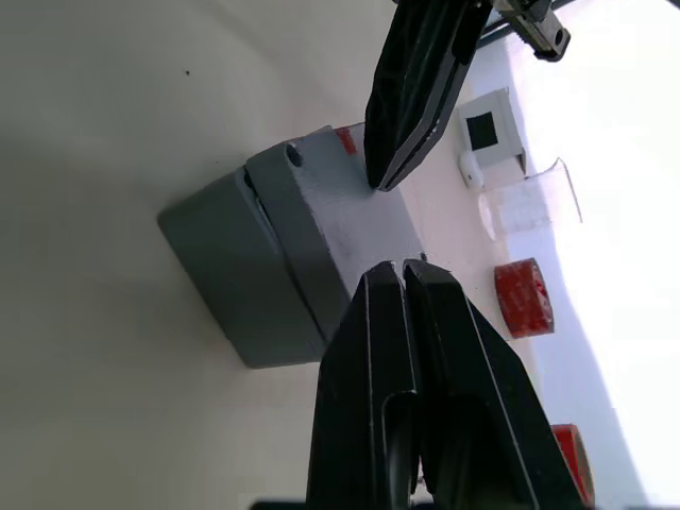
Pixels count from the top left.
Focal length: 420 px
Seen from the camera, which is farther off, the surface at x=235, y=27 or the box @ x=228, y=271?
surface at x=235, y=27
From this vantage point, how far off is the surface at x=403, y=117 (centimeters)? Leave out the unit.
13.4
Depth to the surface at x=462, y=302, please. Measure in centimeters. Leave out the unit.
7.3
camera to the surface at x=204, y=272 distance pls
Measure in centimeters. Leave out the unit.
14.0
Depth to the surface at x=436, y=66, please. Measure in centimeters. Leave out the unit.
13.0
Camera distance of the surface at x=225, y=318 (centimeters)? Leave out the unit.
14.6
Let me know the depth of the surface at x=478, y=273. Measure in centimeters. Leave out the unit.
49.9
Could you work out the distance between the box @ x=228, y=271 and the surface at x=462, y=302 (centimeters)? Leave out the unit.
8.5
